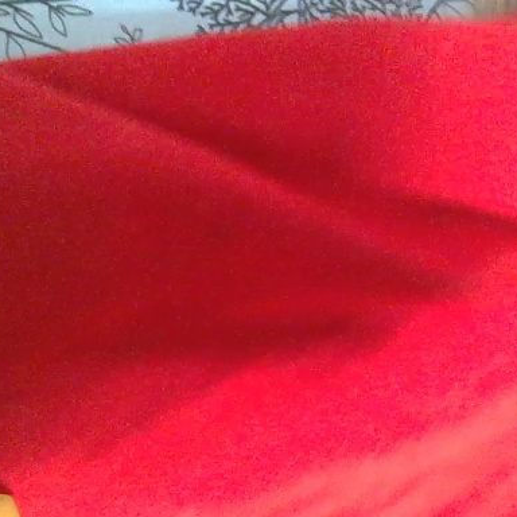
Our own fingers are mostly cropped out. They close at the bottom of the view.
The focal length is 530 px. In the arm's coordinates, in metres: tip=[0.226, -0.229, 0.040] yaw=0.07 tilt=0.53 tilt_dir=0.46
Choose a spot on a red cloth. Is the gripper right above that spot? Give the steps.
Red cloth: at (280, 310)
Where the gripper would land: (228, 458)
Error right in the image ≈ 0.014 m
Error up in the image ≈ 0.031 m
Image right, in the arm's axes = (cos(yaw), sin(yaw)) = (cos(0.07), sin(0.07)) = (0.998, 0.070)
Image up, in the arm's axes = (-sin(yaw), cos(yaw)) = (-0.070, 0.998)
Move = error right · image right + error up · image up = 0.014 · (0.998, 0.070) + 0.031 · (-0.070, 0.998) = (0.012, 0.032) m
New position = tip + move = (0.226, -0.229) + (0.012, 0.032) = (0.238, -0.197) m
Distance to move = √(0.012² + 0.032²) = 0.034 m
Lined up (within 0.02 m)? 0.034 ≥ 0.02, so no
